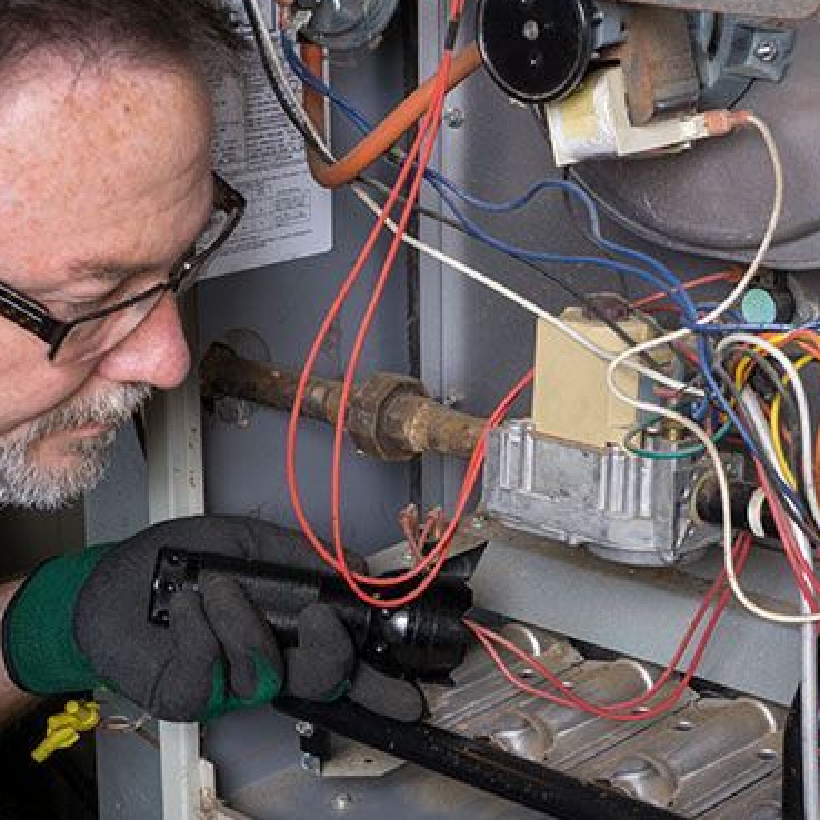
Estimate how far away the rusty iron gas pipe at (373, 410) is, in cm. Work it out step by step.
Edges: (202, 357), (477, 448)
Physical size ≈ 20.6 cm
Apparent size = √((477 − 202)² + (448 − 357)²) = 290 px
Focal length ≈ 1890 px
Depth = focal length × physical size ÷ apparent size = 1890 × 20.6 ÷ 290 = 134.3 cm
